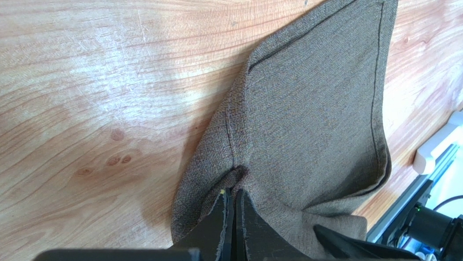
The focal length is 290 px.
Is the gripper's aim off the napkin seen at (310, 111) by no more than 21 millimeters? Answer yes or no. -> no
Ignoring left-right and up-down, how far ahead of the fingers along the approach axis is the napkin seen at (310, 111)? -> about 73 millimeters
